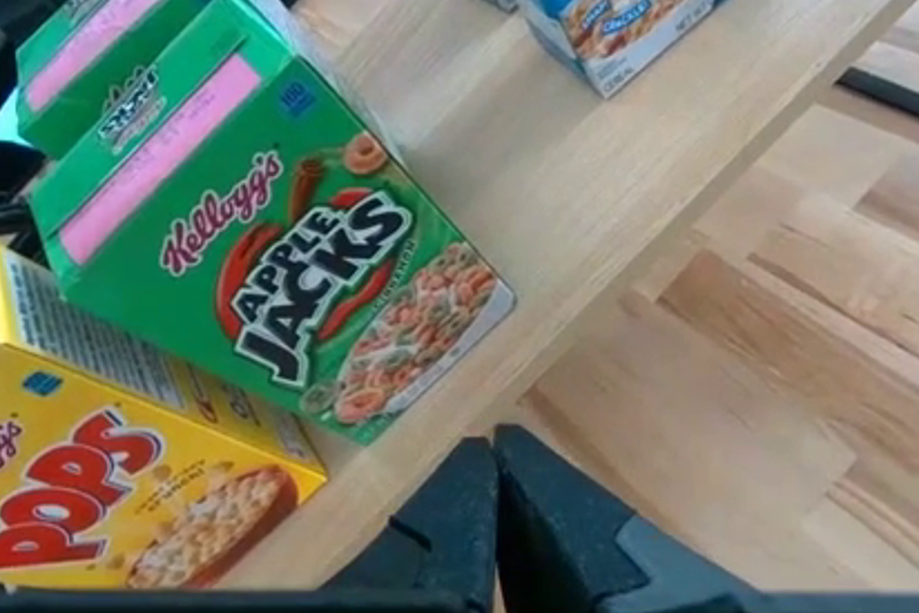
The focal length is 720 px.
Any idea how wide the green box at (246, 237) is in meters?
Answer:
0.071
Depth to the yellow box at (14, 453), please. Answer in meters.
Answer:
0.176
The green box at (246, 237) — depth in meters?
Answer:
0.168
